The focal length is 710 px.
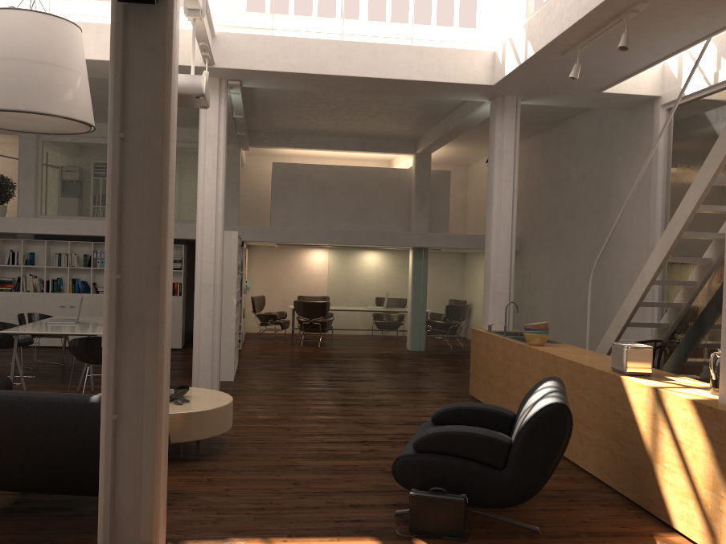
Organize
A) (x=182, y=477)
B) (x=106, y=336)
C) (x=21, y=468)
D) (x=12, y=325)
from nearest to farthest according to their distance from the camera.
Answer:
1. (x=106, y=336)
2. (x=21, y=468)
3. (x=182, y=477)
4. (x=12, y=325)

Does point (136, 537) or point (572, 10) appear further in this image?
point (572, 10)

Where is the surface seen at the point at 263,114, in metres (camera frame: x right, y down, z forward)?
(-2.14, -3.39, 15.32)

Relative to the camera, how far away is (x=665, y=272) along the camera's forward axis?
11.2 metres

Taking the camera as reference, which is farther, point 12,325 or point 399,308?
point 399,308

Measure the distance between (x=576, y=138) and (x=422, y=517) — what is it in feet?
34.6

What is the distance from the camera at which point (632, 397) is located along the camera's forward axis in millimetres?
6852

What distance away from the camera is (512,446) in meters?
5.90

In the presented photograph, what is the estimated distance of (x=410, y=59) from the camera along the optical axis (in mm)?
10738

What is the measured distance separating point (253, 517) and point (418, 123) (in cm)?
1132

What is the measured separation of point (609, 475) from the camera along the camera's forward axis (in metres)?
7.26

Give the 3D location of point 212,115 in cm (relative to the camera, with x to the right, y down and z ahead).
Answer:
(-233, -243, 1102)

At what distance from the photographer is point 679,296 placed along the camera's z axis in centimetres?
1029

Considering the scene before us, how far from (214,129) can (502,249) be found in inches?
196

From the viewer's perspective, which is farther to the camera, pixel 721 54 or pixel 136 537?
pixel 721 54

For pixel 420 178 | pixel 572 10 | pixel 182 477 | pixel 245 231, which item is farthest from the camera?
pixel 420 178

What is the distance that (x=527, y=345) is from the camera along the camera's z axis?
9.66m

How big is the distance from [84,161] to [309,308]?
654 cm

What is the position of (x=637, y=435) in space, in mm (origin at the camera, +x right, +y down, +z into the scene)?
(2584, 1542, 6729)

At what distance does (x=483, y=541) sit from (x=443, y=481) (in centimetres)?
56

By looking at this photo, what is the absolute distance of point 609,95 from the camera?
11405mm

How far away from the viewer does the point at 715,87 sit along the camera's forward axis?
10.0 meters

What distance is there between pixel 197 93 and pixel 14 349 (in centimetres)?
596
